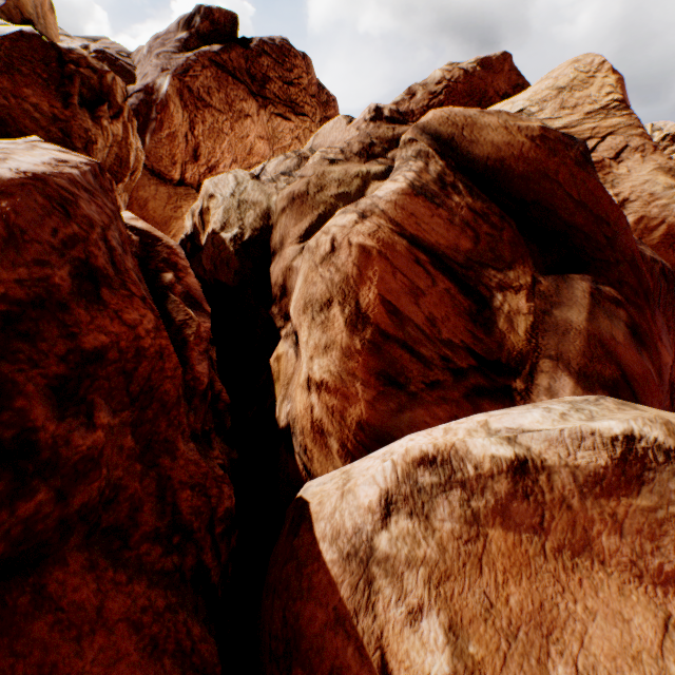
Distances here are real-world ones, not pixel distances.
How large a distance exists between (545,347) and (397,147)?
26.8ft

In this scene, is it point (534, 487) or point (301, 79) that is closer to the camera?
point (534, 487)

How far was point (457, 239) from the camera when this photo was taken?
7.36 metres

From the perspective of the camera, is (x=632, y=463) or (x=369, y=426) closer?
(x=632, y=463)

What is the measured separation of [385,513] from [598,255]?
8026 millimetres

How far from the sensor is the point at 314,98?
1284 inches

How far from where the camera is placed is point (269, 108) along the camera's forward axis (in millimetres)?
28250

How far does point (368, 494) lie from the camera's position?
3.42 m

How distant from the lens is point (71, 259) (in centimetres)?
287

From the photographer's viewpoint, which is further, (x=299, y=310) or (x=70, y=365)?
(x=299, y=310)

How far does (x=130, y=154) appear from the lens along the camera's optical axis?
11.8 metres

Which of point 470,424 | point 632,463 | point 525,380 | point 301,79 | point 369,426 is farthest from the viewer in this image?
point 301,79

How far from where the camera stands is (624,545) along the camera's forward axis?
2768 mm

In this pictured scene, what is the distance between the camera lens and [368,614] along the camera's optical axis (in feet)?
9.88

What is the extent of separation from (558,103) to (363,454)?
42670mm

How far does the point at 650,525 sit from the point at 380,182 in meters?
9.07

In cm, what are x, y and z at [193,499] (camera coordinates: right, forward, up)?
(-184, 432, -207)

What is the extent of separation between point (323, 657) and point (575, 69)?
4870cm

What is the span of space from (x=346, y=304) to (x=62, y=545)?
4.47m

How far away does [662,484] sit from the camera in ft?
8.70

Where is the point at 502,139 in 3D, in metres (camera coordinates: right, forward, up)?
(3.87, 7.92, 4.64)

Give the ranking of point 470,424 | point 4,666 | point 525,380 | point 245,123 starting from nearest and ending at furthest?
point 4,666
point 470,424
point 525,380
point 245,123

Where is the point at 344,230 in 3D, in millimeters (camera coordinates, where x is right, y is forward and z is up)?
(124, 6102, 1935)
